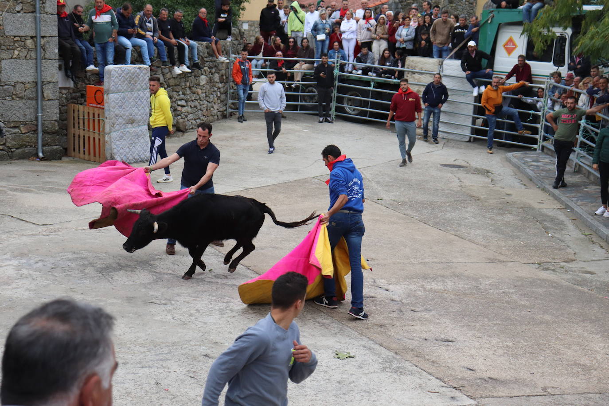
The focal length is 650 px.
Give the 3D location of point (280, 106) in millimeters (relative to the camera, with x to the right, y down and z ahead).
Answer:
(-558, -2267, 15266)

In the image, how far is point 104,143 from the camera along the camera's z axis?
1323 cm

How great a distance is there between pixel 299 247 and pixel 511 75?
39.3ft

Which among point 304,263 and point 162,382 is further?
point 304,263

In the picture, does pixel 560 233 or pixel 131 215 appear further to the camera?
pixel 560 233

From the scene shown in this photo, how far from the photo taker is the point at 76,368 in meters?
1.71

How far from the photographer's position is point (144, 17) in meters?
14.8

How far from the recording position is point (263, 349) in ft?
10.5

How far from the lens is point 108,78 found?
41.7ft

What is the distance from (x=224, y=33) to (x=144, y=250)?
1184cm

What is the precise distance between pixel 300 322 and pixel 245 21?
2933cm

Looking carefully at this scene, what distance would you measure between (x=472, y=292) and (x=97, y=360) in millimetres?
6380

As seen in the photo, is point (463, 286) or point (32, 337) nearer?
point (32, 337)

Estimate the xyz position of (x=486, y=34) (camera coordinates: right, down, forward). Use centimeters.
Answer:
(481, -446, 1720)

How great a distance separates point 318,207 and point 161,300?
4.72 meters

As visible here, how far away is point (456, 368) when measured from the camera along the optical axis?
5586 millimetres

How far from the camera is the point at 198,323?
19.9 feet

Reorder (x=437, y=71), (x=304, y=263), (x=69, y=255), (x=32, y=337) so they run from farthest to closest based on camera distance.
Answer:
(x=437, y=71)
(x=69, y=255)
(x=304, y=263)
(x=32, y=337)

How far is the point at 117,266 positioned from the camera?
7543mm

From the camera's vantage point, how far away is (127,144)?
13.3m

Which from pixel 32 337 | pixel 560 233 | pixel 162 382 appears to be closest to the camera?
pixel 32 337

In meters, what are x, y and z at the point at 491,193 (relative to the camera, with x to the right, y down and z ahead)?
(3.68, -0.18, 12.79)

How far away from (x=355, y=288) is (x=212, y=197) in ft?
6.36
